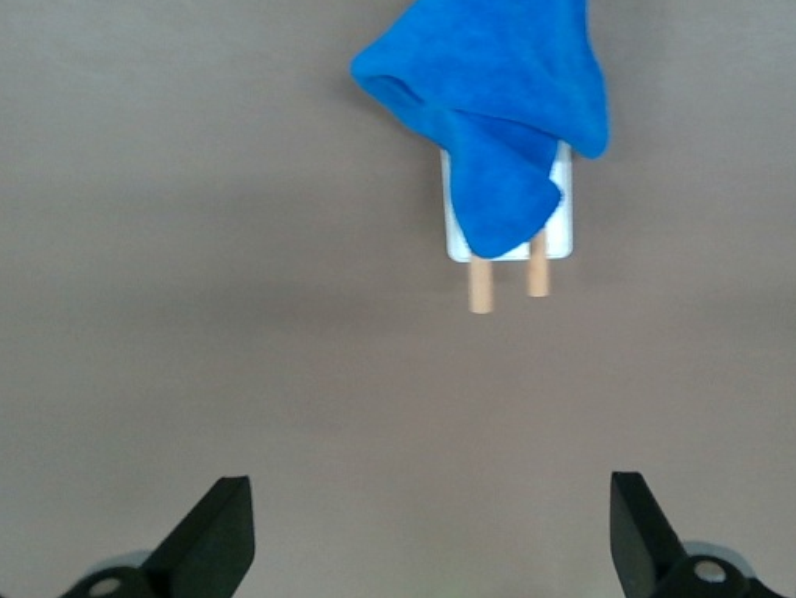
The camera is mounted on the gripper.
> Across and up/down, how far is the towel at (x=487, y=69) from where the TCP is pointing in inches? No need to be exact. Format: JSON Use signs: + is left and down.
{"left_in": -1, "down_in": -6}
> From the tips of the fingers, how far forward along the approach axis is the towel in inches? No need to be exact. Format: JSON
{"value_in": 8}
